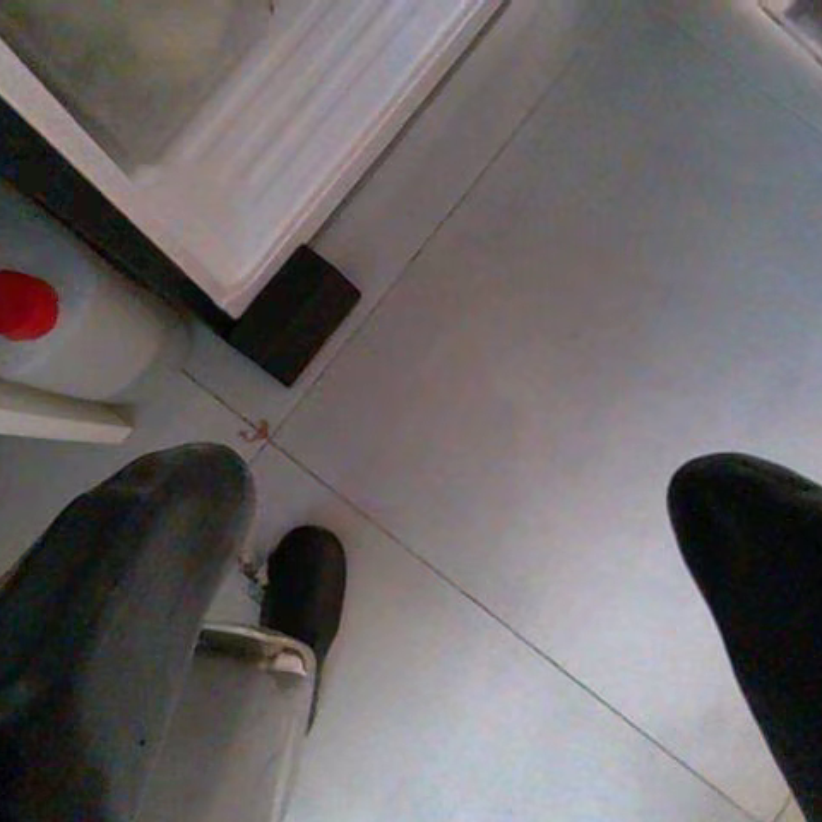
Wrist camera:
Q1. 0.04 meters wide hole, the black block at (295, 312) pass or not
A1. no

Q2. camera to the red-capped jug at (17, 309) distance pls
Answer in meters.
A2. 0.416 meters

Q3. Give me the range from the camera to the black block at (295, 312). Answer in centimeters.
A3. 63.6 centimeters

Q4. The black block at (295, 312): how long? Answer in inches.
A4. 4.4 inches

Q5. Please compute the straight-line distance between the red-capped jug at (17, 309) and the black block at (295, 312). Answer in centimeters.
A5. 25.8 centimeters

